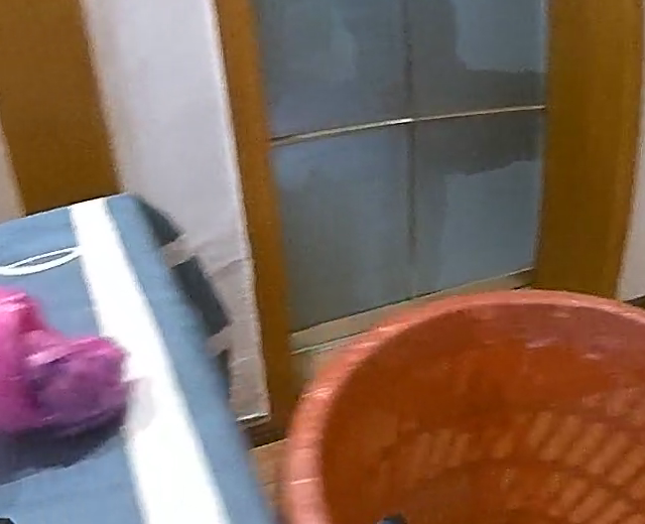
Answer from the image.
please estimate depth for the point at (553, 121)
Reply in plain English. Measured from the camera, the point at (553, 121) is 1607 mm away.
what's the real distance the point at (587, 213) to the point at (177, 89)
Reply in plain English. Measured point to point, the point at (587, 213) and the point at (177, 89) are 1137 mm apart.
Answer this for the image: the point at (587, 213) closer to the camera than the point at (177, 89)? True or false? false
